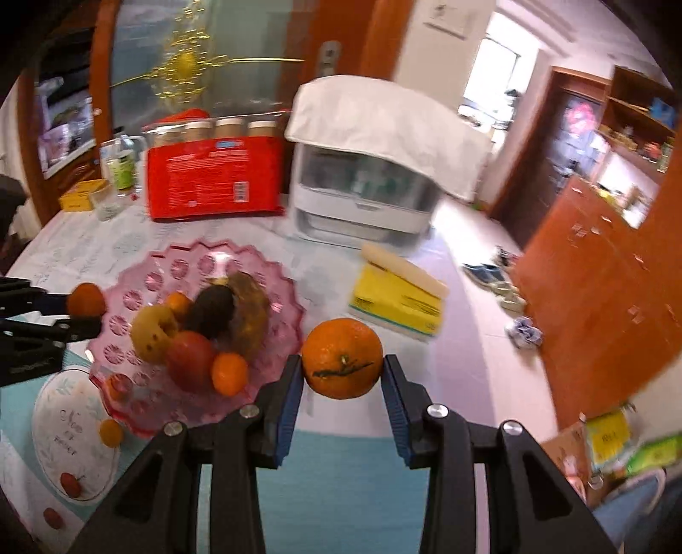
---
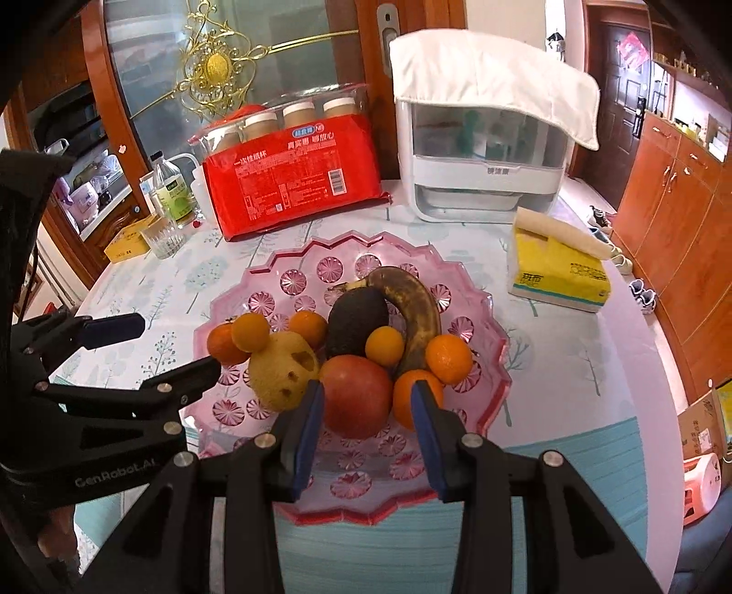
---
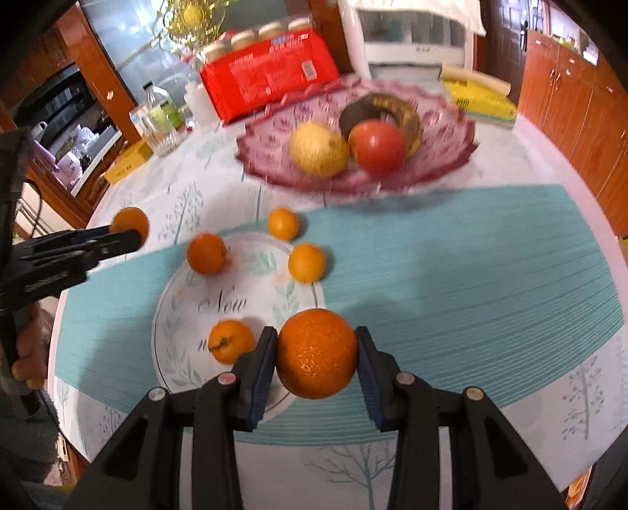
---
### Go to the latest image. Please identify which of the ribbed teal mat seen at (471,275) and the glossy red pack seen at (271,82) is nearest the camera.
The ribbed teal mat

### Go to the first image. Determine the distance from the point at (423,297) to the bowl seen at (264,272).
0.223 meters

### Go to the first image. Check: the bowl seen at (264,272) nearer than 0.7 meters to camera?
Yes

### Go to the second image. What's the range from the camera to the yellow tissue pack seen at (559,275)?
0.261 meters

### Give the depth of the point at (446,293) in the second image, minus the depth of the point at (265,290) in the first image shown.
-0.067 meters

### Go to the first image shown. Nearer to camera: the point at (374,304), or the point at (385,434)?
The point at (385,434)

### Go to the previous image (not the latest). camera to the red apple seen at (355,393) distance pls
0.193 meters

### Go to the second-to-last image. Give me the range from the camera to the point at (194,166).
0.463 meters

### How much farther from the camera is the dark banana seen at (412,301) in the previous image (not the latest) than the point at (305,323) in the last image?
0.139 meters

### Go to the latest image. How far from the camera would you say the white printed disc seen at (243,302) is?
0.223 meters

